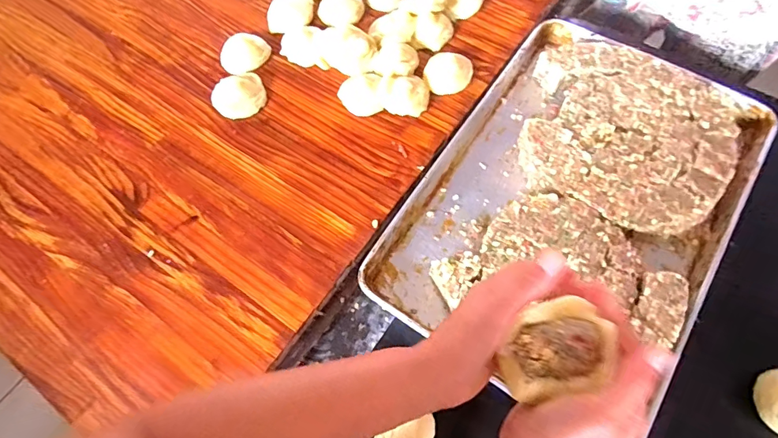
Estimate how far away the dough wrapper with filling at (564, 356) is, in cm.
32.5
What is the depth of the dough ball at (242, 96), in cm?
73.6
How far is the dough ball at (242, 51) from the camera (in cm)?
77.3
